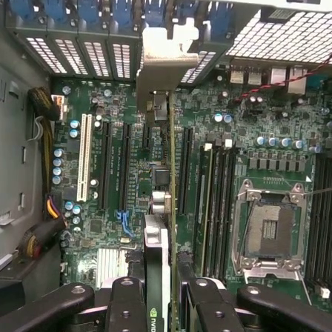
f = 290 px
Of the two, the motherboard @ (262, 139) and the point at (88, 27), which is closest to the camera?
the point at (88, 27)
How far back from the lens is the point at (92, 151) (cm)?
29.2 centimetres
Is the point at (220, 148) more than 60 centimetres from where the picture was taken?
nope
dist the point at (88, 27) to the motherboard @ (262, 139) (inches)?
8.0 inches
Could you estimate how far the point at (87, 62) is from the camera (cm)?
24.3 centimetres
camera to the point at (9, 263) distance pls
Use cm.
20.2 centimetres
